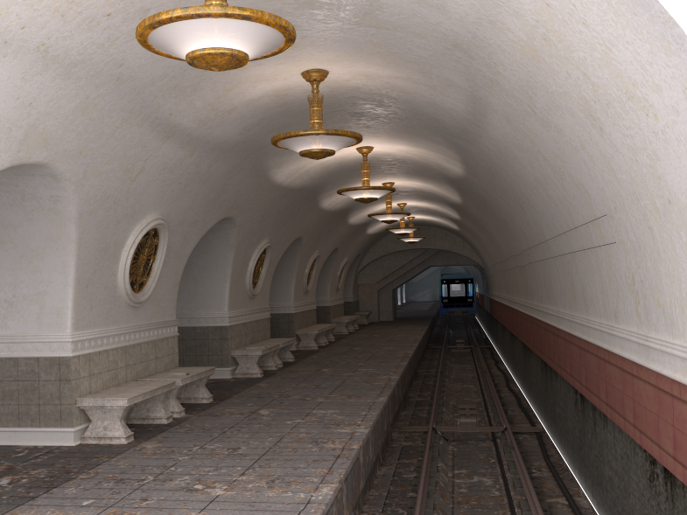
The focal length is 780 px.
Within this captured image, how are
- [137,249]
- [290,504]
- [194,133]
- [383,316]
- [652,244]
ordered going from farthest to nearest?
[383,316] > [137,249] > [194,133] > [290,504] > [652,244]

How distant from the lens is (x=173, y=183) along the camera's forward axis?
9.84 meters

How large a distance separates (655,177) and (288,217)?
1195 centimetres

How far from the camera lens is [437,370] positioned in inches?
907

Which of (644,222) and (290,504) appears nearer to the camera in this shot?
(644,222)

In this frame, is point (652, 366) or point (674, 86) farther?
point (652, 366)

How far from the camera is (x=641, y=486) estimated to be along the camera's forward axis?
6.81 metres

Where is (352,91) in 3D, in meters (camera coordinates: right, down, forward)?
(0.10, -2.00, 9.42)

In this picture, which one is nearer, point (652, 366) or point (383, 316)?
point (652, 366)

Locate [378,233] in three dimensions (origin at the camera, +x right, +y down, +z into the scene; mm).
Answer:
(1344, -909, 30144)

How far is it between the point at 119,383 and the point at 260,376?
495cm

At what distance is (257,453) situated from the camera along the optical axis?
772 cm

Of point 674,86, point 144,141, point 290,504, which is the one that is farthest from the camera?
point 144,141

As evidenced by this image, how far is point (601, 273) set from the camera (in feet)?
24.5

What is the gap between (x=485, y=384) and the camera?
19.7 m

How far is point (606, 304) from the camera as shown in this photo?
7453 millimetres

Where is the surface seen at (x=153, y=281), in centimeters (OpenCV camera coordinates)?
(-257, 32, 1042)

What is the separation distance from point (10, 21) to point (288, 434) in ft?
17.2

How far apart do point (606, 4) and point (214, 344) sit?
11.4m

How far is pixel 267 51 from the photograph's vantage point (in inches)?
198

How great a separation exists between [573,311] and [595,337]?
1500mm

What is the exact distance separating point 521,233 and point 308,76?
605 centimetres

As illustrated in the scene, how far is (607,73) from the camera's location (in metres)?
4.57
